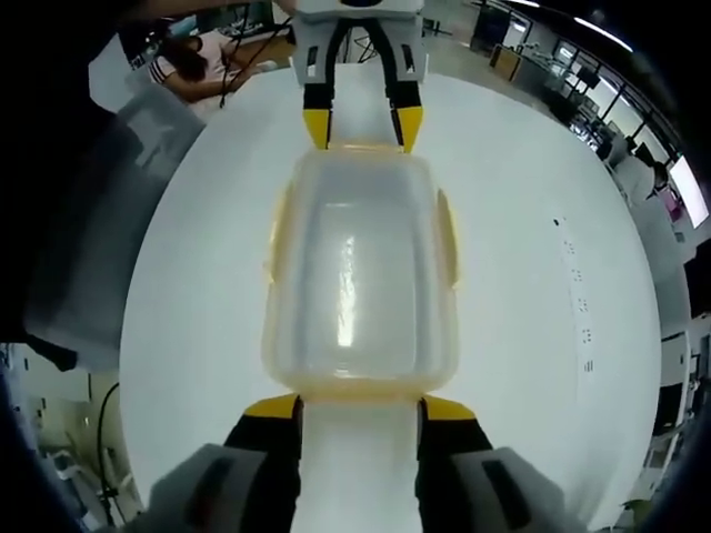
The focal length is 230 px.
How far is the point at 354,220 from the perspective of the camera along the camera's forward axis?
0.22 meters

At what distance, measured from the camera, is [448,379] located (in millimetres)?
180

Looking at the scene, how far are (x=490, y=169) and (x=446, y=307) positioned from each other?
0.748 ft

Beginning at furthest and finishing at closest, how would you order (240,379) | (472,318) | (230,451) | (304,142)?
(304,142) > (472,318) > (240,379) > (230,451)

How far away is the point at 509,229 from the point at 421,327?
16.9 centimetres

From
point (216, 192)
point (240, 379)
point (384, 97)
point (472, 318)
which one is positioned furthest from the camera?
point (384, 97)

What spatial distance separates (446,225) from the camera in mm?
225

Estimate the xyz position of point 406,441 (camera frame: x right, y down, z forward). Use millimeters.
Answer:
(41, 132, 162)

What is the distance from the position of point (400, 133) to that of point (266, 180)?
0.17m

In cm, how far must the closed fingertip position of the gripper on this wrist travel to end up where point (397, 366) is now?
6.0

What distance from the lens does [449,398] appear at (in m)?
0.17

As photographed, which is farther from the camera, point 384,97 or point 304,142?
point 384,97

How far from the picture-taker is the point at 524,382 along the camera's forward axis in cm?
17.7

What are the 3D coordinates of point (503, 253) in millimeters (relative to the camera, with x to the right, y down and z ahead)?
(163, -35, 221)

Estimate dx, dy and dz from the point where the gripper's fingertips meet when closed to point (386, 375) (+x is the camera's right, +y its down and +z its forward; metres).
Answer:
(0.012, 0.019, 0.052)

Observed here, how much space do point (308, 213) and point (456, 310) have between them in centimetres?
16.9

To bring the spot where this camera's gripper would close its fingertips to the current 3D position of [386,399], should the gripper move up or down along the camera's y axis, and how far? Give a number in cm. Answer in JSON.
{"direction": "down", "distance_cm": 3.7}

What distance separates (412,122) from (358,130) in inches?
6.35

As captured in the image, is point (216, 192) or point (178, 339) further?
point (216, 192)

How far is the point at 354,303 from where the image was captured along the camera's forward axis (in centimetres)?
19.6

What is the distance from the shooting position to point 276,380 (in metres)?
0.17

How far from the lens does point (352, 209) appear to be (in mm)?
227

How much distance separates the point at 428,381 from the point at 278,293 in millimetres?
150

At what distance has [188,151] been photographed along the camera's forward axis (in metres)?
0.27

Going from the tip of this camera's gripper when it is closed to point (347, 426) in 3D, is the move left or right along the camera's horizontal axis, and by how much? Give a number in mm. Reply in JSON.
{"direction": "left", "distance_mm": 19}

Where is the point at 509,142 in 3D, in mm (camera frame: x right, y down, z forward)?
(280, -263, 302)

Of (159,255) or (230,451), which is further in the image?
(159,255)
